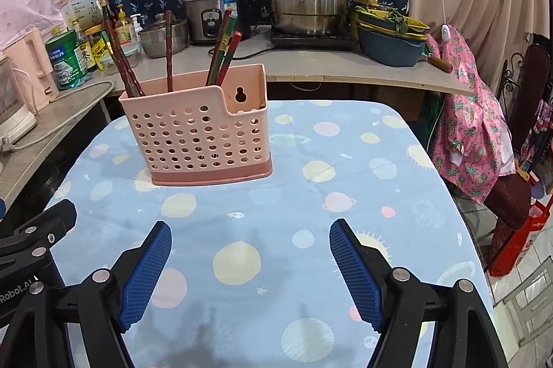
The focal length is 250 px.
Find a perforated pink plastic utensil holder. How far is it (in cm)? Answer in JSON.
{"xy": [196, 134], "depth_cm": 30.5}
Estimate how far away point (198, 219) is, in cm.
30.6
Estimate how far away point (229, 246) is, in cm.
27.3
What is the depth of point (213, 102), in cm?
27.9
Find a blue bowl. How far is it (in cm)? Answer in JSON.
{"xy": [391, 50], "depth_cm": 57.5}
